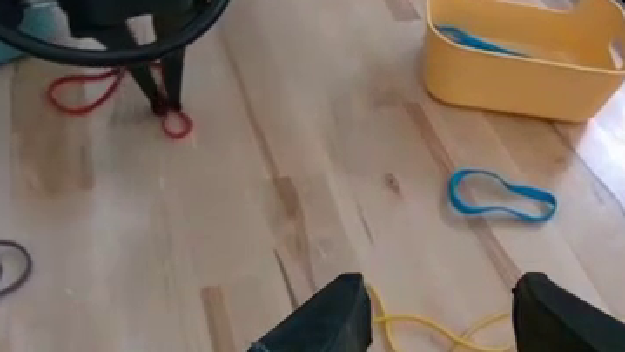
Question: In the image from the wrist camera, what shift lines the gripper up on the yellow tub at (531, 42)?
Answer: 10.1 cm to the right, then 1.7 cm up

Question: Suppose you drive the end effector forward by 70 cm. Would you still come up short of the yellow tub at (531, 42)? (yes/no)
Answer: No

